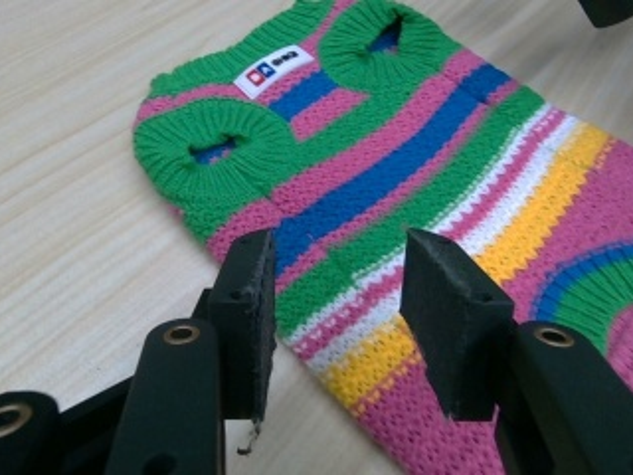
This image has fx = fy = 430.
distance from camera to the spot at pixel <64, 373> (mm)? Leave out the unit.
140

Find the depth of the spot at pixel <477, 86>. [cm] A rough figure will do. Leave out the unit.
20

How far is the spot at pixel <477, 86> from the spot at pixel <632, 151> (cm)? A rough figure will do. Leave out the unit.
7

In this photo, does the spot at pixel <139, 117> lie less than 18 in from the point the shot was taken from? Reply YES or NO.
YES

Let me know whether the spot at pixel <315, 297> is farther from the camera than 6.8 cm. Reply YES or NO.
YES

